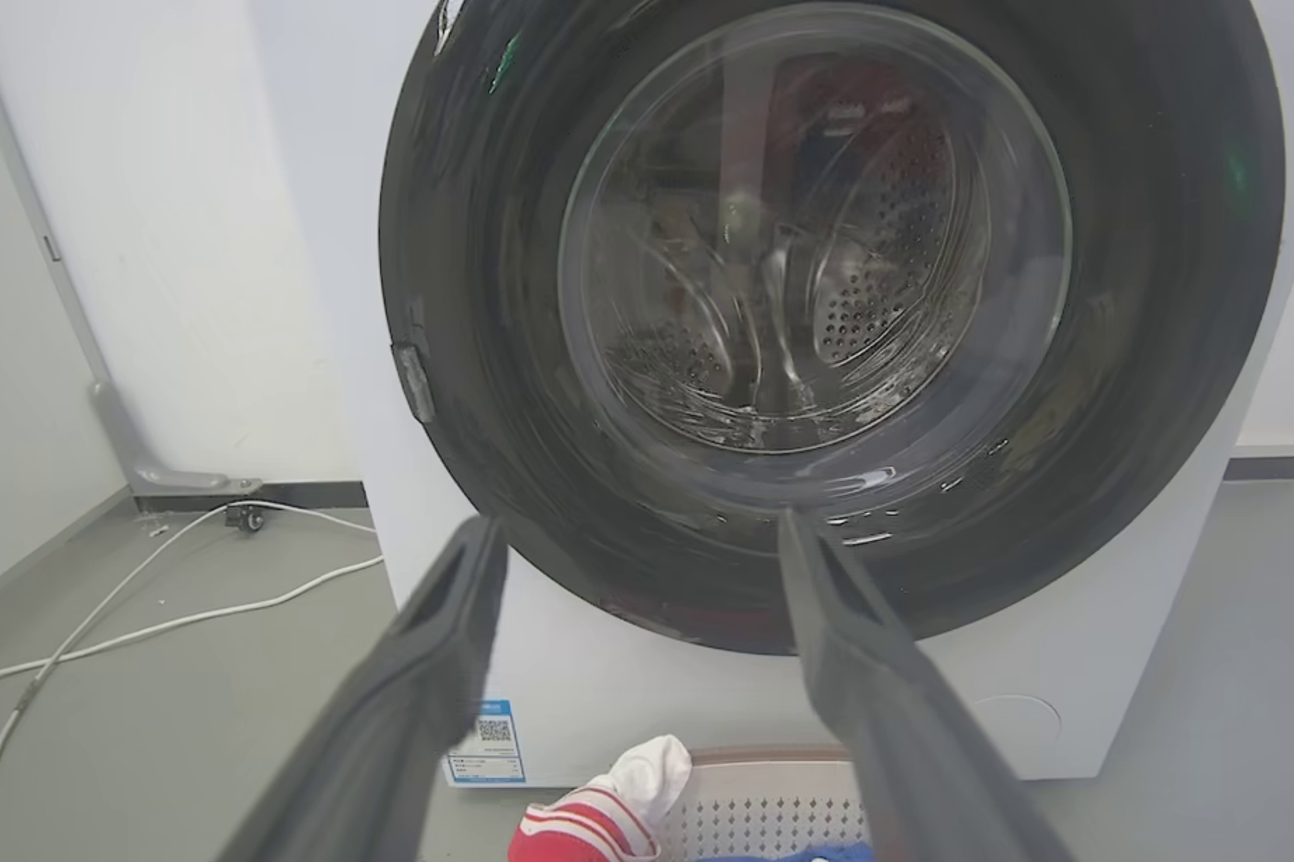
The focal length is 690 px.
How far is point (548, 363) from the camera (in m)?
0.44
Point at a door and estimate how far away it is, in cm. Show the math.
Pixel: (482, 278)
Opposite edges: (389, 325), (1252, 325)
Size in pixels = 1252 - 389 = 863 px
True size: about 48.8 cm
Distance from the camera = focal length * true size / size in pixels = 690 * 48.8 / 863 = 39.0 cm
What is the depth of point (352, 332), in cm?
43.1
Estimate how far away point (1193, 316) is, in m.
0.37
